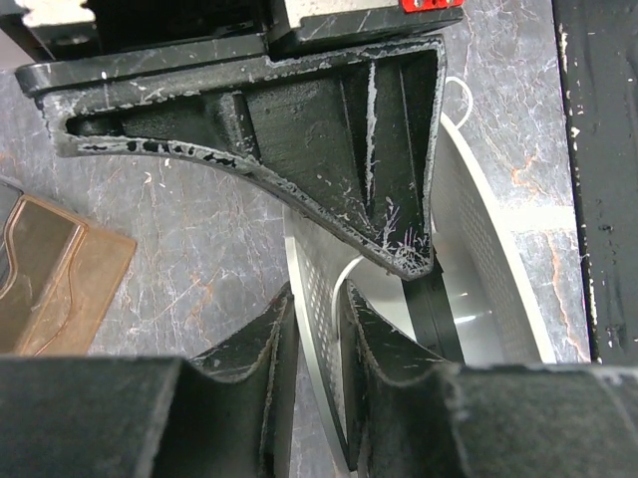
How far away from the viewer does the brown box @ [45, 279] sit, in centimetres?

37.5

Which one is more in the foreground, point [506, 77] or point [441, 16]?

point [441, 16]

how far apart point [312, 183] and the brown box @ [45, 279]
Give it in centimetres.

37.9

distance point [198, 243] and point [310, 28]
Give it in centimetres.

29.8

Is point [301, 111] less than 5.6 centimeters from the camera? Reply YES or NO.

NO

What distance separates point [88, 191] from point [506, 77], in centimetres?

40.9

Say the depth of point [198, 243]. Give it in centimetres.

35.6

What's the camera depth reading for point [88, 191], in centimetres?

39.6

